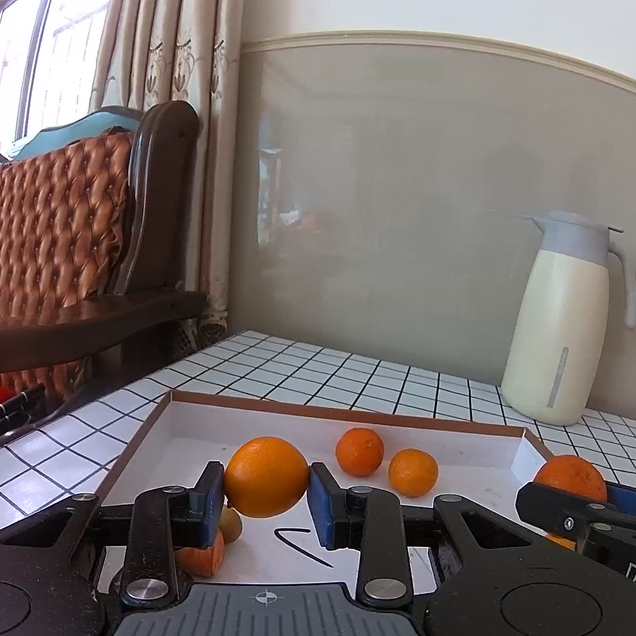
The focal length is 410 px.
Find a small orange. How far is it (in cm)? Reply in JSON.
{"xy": [268, 473], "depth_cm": 14.0}
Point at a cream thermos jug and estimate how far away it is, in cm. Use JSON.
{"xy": [558, 341], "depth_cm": 40.2}
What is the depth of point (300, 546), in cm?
24.1
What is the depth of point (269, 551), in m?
0.24
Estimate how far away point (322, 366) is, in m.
0.57
